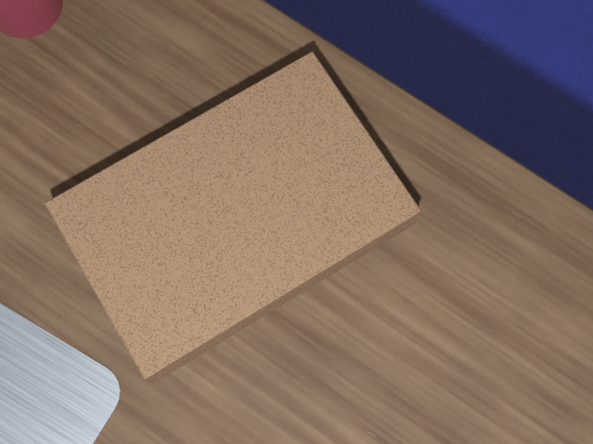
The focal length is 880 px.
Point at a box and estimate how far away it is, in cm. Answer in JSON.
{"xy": [232, 215], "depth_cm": 48.1}
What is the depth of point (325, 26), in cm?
124.5
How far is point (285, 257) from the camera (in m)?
0.475
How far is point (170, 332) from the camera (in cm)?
46.4
